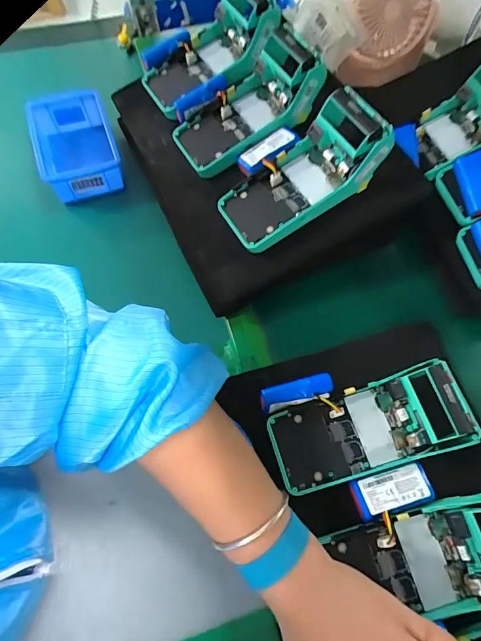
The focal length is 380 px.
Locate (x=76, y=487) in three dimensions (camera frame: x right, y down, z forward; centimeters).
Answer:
(-15.2, 15.5, 35.0)

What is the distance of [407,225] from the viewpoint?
0.384 meters

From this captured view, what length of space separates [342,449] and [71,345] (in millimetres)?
252

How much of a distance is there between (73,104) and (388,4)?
430mm

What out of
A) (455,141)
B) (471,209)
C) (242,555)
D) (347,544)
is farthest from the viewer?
(455,141)

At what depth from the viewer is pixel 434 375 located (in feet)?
1.069

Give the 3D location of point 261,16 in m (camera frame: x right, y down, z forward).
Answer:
(0.022, -0.322, 0.397)

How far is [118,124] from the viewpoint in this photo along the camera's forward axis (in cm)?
51.1

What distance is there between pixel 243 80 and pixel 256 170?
0.378 ft

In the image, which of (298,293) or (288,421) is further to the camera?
(298,293)

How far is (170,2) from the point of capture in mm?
822

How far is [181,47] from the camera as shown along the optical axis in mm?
435

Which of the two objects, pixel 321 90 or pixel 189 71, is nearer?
pixel 321 90

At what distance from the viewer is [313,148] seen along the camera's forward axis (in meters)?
0.399

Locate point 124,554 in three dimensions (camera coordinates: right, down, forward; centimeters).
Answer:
(-10.7, 21.5, 34.7)

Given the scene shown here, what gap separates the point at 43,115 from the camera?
19.42 inches

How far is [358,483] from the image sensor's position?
33.4 cm

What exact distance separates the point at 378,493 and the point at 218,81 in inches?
18.32

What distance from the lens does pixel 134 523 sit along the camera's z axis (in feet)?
1.159

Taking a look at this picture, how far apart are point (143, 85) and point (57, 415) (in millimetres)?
409

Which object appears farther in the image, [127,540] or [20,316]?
[127,540]

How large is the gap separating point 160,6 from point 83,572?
3.432 ft

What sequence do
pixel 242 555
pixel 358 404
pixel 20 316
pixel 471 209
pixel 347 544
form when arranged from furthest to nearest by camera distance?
pixel 471 209, pixel 358 404, pixel 347 544, pixel 242 555, pixel 20 316
